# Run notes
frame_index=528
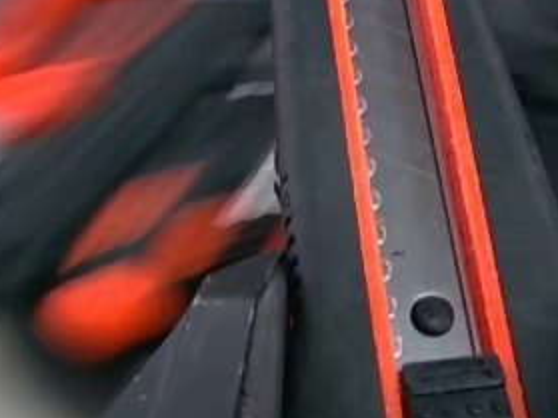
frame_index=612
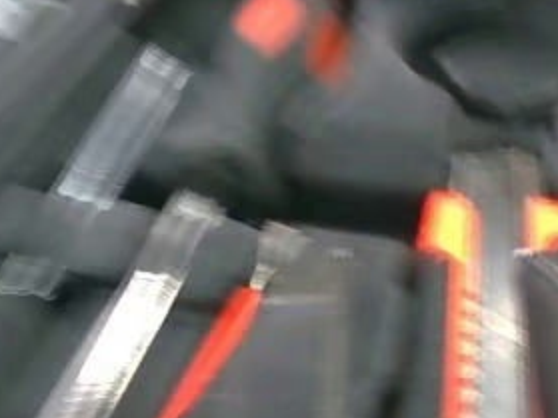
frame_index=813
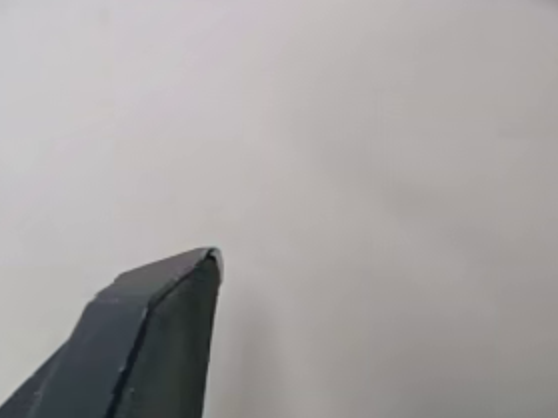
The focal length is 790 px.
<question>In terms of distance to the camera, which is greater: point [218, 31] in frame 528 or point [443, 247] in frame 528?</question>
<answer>Point [218, 31] in frame 528</answer>
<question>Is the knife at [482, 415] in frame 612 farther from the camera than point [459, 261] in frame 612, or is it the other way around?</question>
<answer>Point [459, 261] in frame 612</answer>
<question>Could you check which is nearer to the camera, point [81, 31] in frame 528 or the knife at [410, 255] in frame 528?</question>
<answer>The knife at [410, 255] in frame 528</answer>
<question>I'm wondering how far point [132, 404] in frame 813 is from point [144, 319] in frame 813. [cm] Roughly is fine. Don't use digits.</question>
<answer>One centimetre</answer>
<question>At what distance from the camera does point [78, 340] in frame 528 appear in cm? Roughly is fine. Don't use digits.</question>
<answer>Twenty centimetres</answer>
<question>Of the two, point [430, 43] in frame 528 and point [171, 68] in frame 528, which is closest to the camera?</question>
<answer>Point [430, 43] in frame 528</answer>
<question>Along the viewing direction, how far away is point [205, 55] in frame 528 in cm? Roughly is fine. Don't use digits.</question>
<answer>Twenty-four centimetres</answer>
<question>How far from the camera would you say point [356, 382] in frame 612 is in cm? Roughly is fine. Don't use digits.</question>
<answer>Ten centimetres</answer>
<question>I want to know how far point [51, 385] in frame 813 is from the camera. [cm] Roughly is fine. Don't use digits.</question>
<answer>Seven centimetres</answer>
